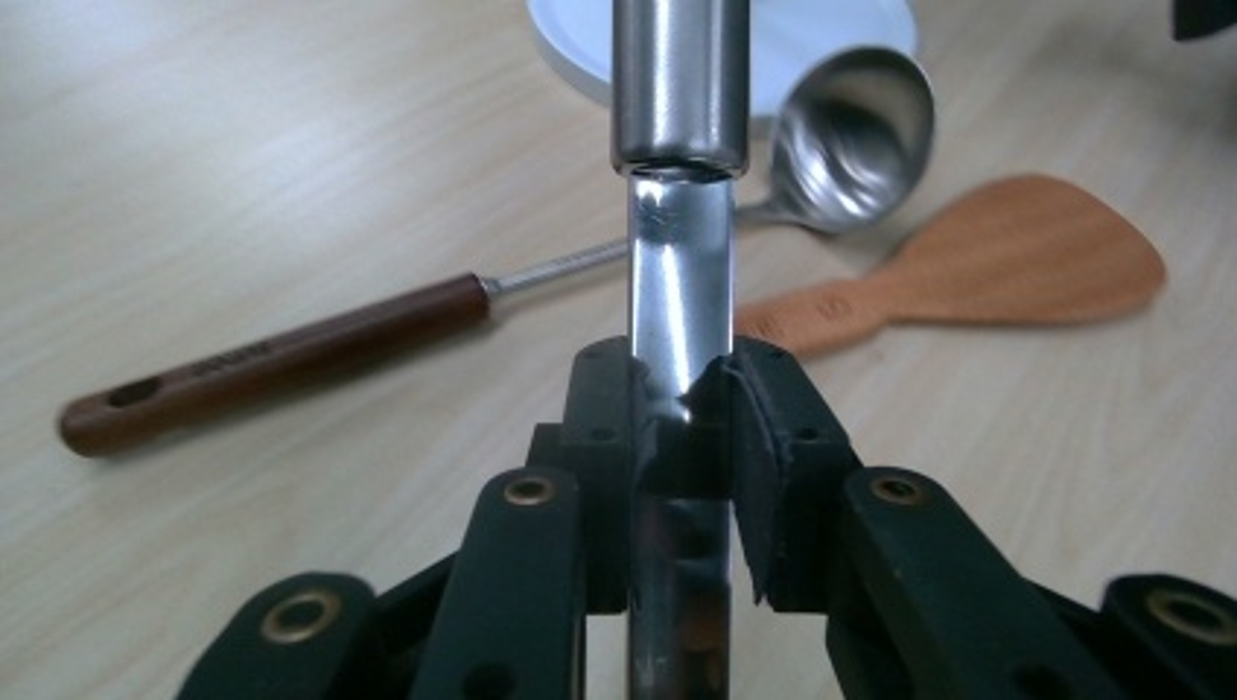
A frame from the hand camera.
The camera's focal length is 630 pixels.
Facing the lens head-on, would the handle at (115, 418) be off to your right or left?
right

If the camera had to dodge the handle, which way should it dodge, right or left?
right

